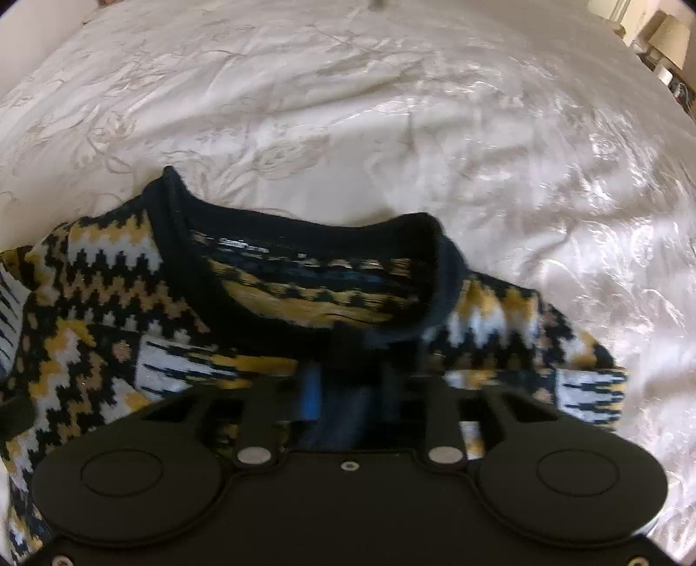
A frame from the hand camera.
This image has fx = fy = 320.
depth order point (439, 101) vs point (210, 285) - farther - Point (439, 101).
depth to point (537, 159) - 0.23 m.
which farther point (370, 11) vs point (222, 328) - Point (370, 11).
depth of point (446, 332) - 0.16 m.
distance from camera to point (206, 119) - 0.22 m.
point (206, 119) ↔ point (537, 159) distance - 0.28 m.
